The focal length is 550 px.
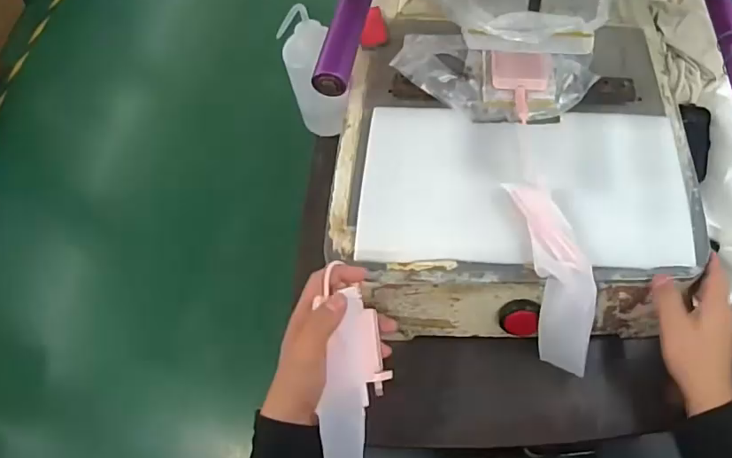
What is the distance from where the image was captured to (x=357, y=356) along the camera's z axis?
472 mm

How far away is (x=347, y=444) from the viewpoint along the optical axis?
0.470 m

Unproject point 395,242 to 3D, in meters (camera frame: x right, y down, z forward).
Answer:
(0.028, 0.013, 0.536)

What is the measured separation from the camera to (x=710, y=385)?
411mm

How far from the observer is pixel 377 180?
1.853ft

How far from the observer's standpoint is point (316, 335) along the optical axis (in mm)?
460

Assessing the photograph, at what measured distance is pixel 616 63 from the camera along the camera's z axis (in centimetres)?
59.3

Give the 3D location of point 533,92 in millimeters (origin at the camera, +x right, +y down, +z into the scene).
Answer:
(179, -147, 556)

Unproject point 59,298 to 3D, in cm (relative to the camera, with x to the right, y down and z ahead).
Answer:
(-124.1, 31.6, 193.4)

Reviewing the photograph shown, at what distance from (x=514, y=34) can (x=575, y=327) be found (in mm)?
277

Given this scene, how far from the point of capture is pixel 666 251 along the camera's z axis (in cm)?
48.2

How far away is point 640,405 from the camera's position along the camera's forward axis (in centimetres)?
51.7

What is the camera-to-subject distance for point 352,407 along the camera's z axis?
0.466 meters
